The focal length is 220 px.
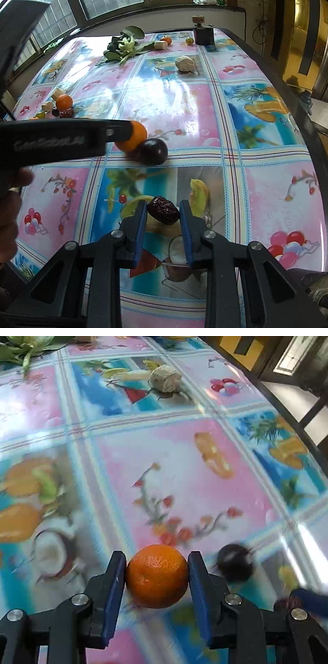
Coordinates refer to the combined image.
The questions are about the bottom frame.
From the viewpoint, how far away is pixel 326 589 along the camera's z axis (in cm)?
15.9

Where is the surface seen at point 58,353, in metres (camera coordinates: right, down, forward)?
(-0.143, -0.203, 0.234)

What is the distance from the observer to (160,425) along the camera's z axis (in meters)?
0.200

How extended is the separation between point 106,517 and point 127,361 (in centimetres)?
21.9

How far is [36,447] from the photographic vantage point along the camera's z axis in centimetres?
15.8

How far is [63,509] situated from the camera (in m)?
0.142

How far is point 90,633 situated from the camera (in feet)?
0.215

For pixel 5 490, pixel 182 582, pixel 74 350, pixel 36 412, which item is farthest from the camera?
pixel 74 350

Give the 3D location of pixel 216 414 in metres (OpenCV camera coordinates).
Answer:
(0.059, -0.094, 0.231)

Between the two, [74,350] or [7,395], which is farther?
[74,350]

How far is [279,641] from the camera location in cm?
6.3

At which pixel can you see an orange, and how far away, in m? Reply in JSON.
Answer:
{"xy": [156, 576], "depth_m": 0.107}

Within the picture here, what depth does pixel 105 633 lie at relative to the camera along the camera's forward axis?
0.068m

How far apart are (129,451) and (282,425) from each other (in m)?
0.201

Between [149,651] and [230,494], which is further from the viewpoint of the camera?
[230,494]

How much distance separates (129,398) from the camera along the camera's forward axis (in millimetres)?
211

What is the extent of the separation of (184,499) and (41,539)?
10.6cm

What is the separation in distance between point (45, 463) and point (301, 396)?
10.078 ft
